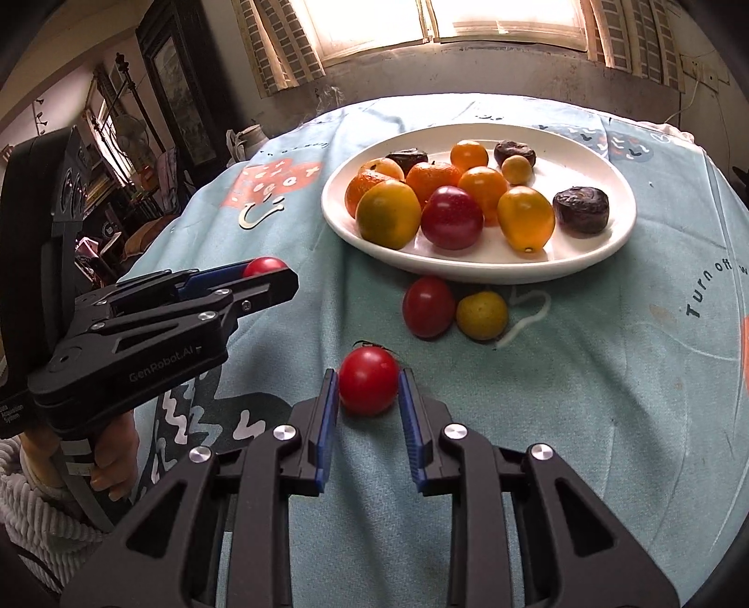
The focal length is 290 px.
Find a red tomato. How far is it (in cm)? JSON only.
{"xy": [368, 376], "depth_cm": 11.4}
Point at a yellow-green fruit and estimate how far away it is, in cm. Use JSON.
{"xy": [482, 315], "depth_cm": 13.1}
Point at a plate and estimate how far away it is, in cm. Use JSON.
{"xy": [565, 163], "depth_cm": 20.8}
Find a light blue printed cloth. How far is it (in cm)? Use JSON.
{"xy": [614, 362], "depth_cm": 10.3}
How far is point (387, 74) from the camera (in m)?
0.844
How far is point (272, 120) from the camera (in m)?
1.226
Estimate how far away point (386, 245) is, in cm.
16.0
